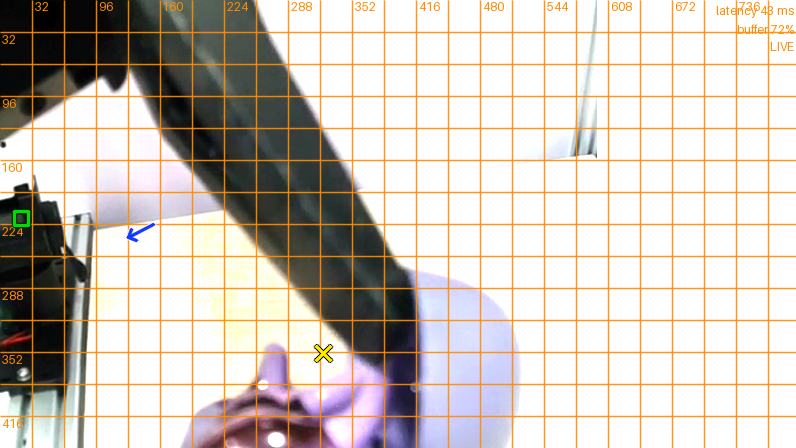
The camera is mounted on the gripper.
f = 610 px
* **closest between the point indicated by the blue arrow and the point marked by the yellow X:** the point marked by the yellow X
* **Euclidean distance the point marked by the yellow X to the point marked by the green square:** 0.275 m
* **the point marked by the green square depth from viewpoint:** 0.467 m
